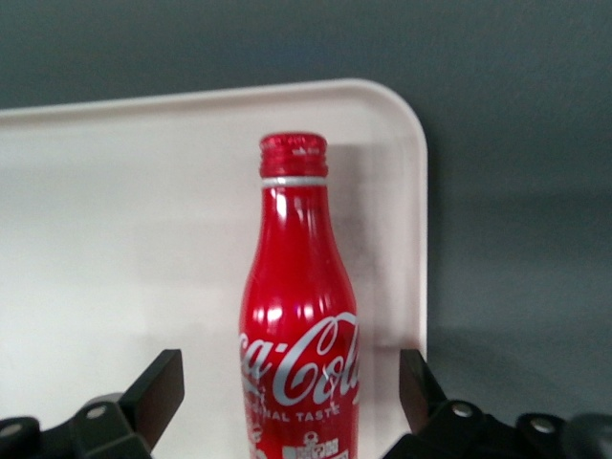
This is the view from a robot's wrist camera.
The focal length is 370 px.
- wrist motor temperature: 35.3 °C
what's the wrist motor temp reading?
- 35.3 °C
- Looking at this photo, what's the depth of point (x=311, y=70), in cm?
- 19.0 centimeters.
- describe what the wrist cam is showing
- A red Coca-Cola bottle lies on a pale tray over a dark grey surface, with two black gripper fingers at the bottom edge of the view.
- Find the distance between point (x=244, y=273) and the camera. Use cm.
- 20.2 centimeters.
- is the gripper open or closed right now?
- The gripper is open.
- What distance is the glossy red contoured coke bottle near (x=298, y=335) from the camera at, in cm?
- 14.5 centimeters.
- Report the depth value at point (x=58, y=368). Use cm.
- 22.9 centimeters.
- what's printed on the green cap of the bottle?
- The bottle's cap is red, not green, and any print on it is too small to read.
